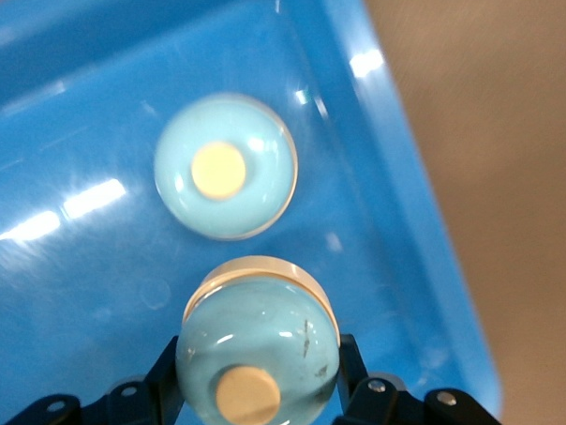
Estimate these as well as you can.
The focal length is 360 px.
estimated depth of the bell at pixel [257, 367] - 11.3 centimetres
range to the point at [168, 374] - 12.4 centimetres
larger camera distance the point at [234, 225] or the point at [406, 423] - the point at [234, 225]
